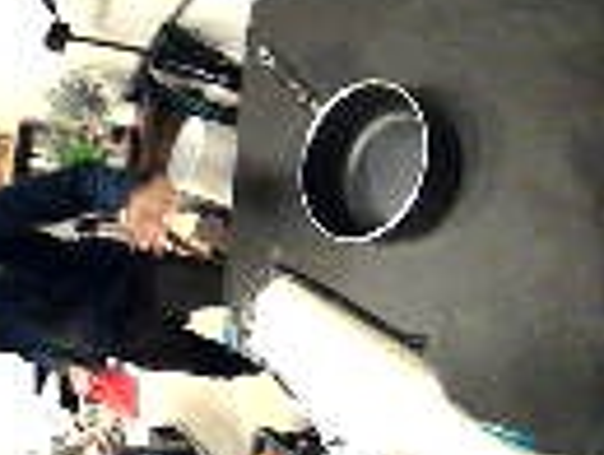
Pixel 197,410: how much farther than the pot @ 364,155? Answer: 2.177 metres.
Depth of pixel 188,20 from the viewer? Answer: 0.983 metres.
Nearer to camera: pixel 160,62, or pixel 62,67? Answer: Pixel 160,62.
Am I right that pixel 271,410 is closer to the camera than pixel 20,20, or not? Write 1 for yes and 0 for no. Answer: 0
How far off is pixel 225,146 from the pot @ 364,155? Answer: 0.804 metres.
Less than 0.5 metres between the lens and pixel 225,146? Write 1 for yes and 0 for no. Answer: 0
